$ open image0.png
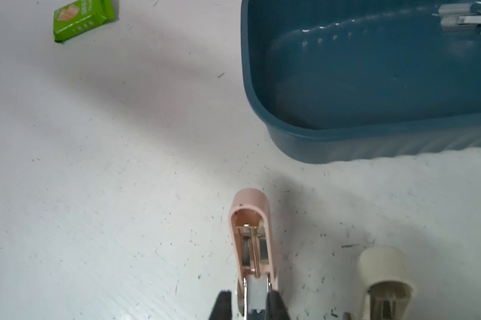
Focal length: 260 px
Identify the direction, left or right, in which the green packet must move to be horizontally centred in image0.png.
right
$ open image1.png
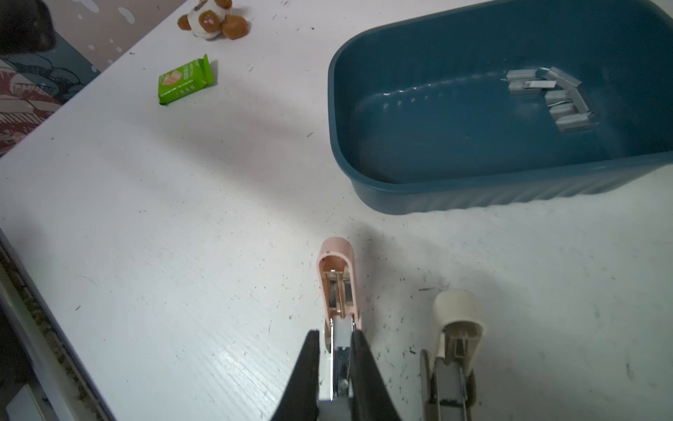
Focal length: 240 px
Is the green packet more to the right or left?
left
